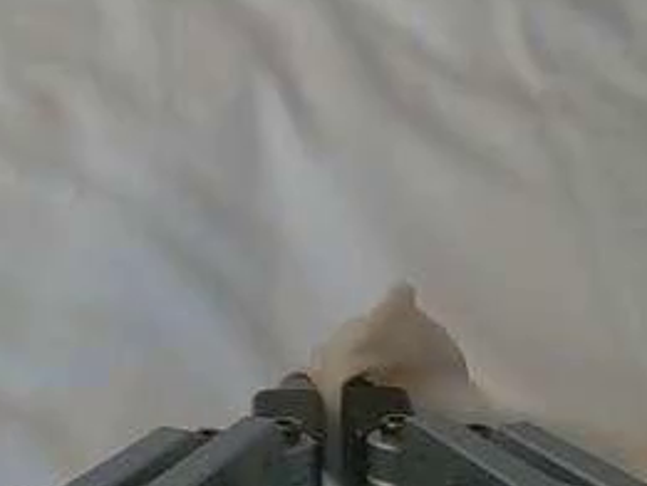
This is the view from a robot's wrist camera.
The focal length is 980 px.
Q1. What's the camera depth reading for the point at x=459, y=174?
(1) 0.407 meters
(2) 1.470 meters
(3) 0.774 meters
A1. 1

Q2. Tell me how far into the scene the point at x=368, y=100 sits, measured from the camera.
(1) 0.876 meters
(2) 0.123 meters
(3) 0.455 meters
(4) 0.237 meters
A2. 3

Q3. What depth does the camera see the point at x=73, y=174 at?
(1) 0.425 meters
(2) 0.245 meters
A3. 1

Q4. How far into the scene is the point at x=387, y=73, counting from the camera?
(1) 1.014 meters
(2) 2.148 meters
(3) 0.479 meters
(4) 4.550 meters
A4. 3

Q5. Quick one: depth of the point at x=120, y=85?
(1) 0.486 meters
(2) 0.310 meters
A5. 1

